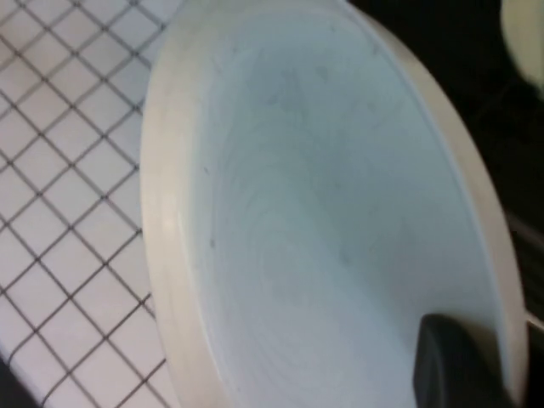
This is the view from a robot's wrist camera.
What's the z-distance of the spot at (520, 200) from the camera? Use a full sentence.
In this image, the depth of the spot at (520, 200) is roughly 39.8 centimeters.

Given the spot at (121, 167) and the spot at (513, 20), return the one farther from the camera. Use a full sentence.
Between the spot at (121, 167) and the spot at (513, 20), the object deeper in the scene is the spot at (121, 167).

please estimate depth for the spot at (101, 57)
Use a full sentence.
The photo places the spot at (101, 57) at a depth of 53.2 centimeters.

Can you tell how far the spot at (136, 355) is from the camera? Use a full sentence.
From the look of it, the spot at (136, 355) is 44.5 centimeters from the camera.

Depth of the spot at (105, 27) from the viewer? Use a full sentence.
The spot at (105, 27) is at a depth of 54.2 centimeters.

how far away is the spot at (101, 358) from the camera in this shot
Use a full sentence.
The spot at (101, 358) lies at roughly 45.1 centimeters from the camera.

